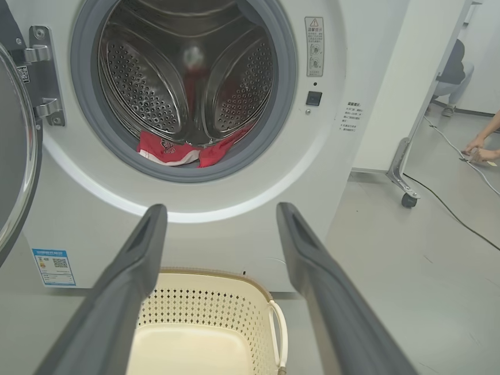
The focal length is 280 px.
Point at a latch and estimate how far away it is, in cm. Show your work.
Location: (35, 70)
Endpoints: (29, 28), (45, 118)
Span in the image = sqrt((45 - 29)^2 + (118 - 28)^2) = 91 px
Real span ≈ 12.3 cm
Depth = focal length * real span / span in the image = 280 * 12.3 / 91 = 37.8 cm
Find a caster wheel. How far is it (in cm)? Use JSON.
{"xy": [409, 201], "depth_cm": 111.5}
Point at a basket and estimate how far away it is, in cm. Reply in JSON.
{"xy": [205, 333], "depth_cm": 57.0}
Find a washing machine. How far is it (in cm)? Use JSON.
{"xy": [76, 68], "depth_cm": 40.6}
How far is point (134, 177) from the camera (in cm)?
49.7
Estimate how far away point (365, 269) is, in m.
0.79
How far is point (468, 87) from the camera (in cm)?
254.9
